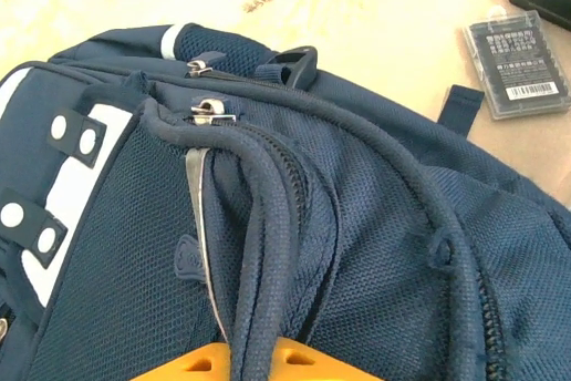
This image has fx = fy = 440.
1. Would the NumPy slice img[:, :img.shape[1] // 2] include the grey rectangle?
[A] no [B] yes
A
2. Compared with the spot now at the image centre, does the grey rectangle slip out of the picture earlier or later when the camera turns left?
[A] later [B] earlier
B
